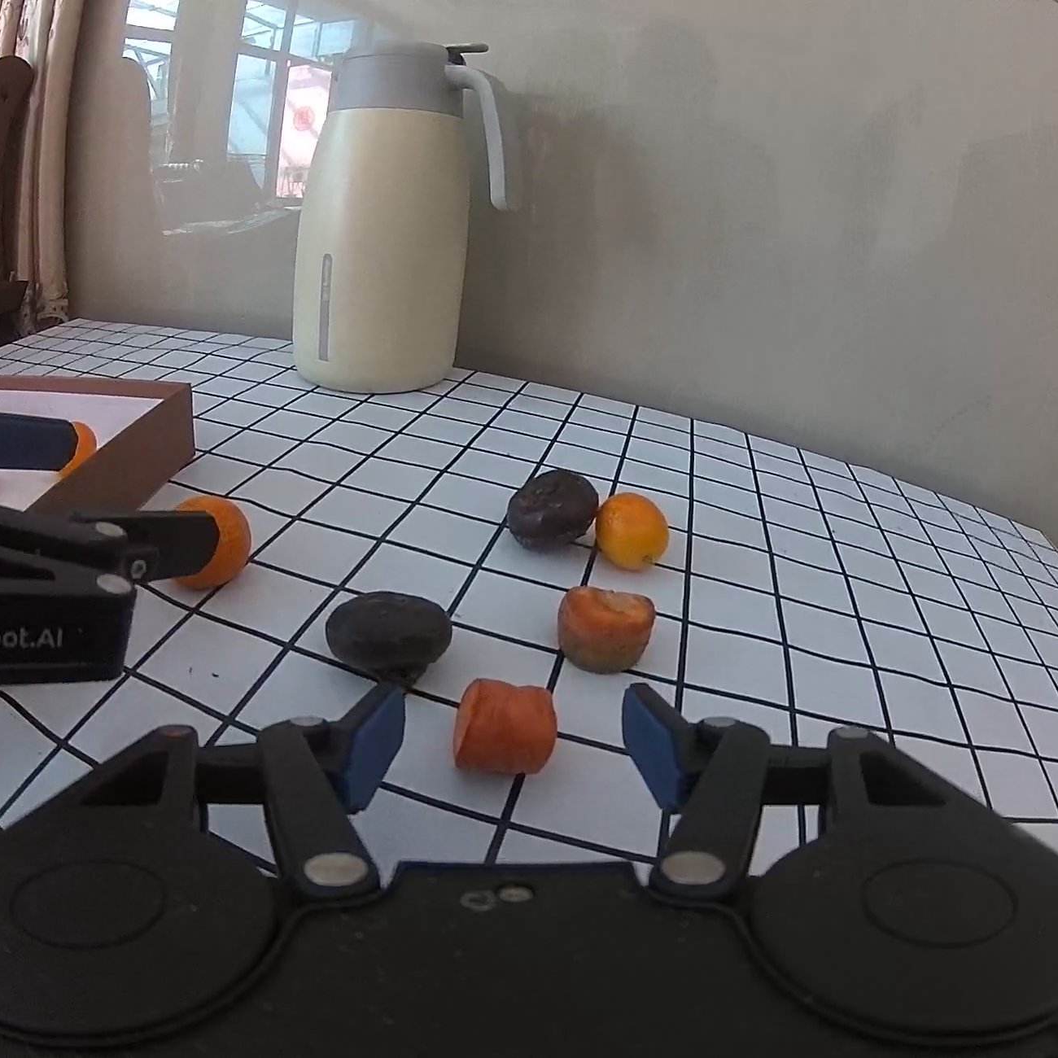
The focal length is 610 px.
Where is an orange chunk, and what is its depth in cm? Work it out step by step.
Position in the image: (506, 726)
Endpoints: (454, 722), (557, 734)
Size in pixels = √((557 − 454)² + (734 − 722)²) = 104 px
Real size ≈ 3.0 cm
Distance = focal length × real size / size in pixels = 610 × 3.0 / 104 = 17.6 cm
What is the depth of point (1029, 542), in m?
0.40
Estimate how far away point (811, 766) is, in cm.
7.9
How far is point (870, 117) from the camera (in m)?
0.34
